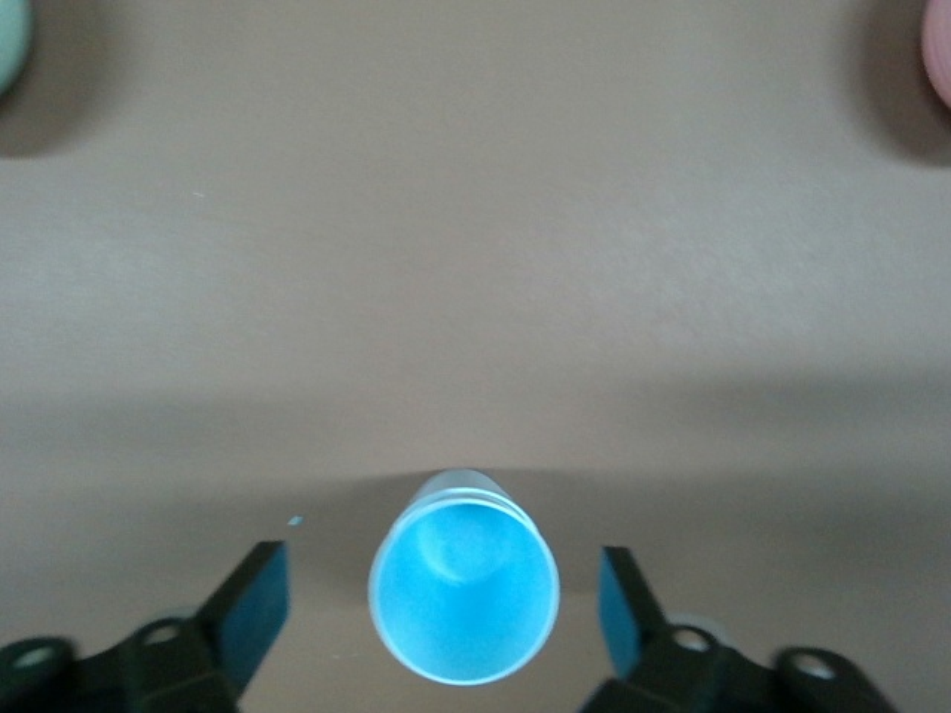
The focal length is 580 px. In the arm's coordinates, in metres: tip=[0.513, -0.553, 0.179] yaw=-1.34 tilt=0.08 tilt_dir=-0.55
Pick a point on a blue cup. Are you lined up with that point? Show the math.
Blue cup: pixel (464, 575)
Where the gripper would land: (445, 494)
Gap right in the picture ≈ 0.011 m
Gap up in the picture ≈ -0.068 m
Picture right, in the arm's axes = (cos(yaw), sin(yaw)) = (cos(-1.34), sin(-1.34)) = (0.229, -0.973)
Picture up, in the arm's axes = (-sin(yaw), cos(yaw)) = (0.973, 0.229)
Move = gap right * picture right + gap up * picture up = 0.011 * (0.229, -0.973) + (-0.068) * (0.973, 0.229) = (-0.064, -0.026) m
Target = tip + move = (0.513, -0.553) + (-0.064, -0.026) = (0.449, -0.579) m
Distance to move = sqrt((-0.064)^2 + (-0.026)^2) = 0.069 m
Lined up (within 0.02 m)? 0.069 >= 0.02, so no
